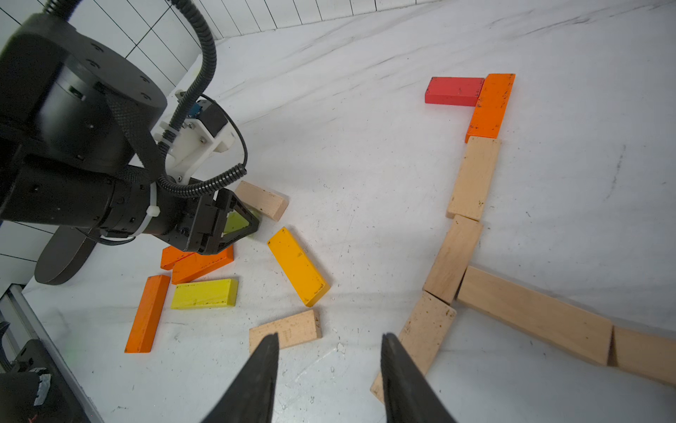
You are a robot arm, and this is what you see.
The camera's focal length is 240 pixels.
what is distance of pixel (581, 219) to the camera 20.4 centimetres
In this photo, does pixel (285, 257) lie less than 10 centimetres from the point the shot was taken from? No
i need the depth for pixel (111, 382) 29.6 centimetres
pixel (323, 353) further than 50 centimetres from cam No
